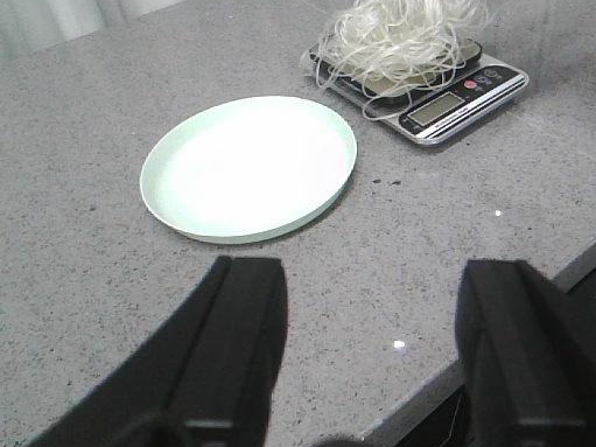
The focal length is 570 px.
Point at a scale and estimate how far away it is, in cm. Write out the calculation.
Location: (483, 85)
Endpoints: (370, 114), (527, 75)
Span in pixels = sqrt((527 - 370)**2 + (114 - 75)**2) = 162 px
Real span ~ 15.8 cm
Distance = focal length * real span / span in pixels = 570 * 15.8 / 162 = 55.6 cm
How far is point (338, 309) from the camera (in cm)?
39.1
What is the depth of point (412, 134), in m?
0.498
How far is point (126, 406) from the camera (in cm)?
7.2
